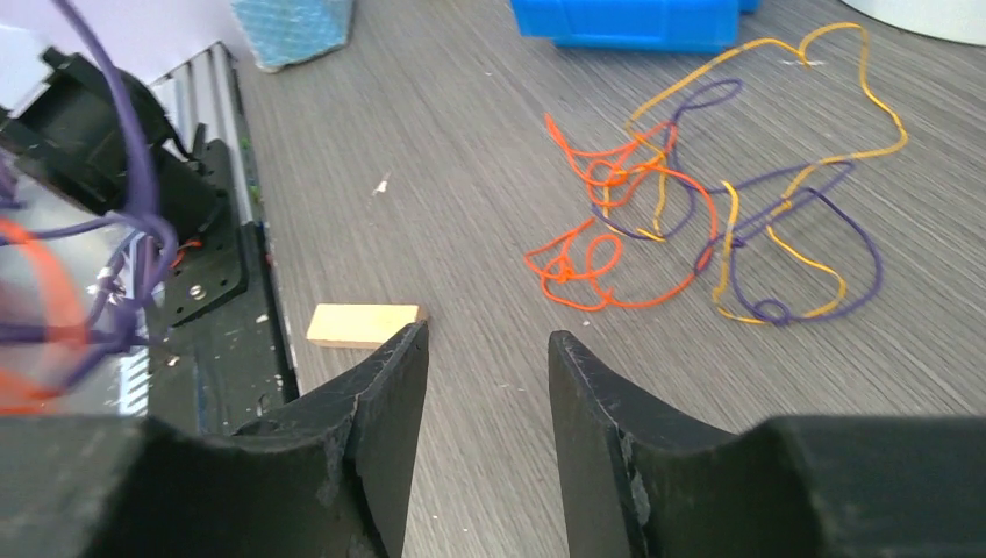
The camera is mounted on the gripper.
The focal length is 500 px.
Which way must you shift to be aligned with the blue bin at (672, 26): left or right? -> right
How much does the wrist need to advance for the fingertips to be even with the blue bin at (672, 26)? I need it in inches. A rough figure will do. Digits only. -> 9
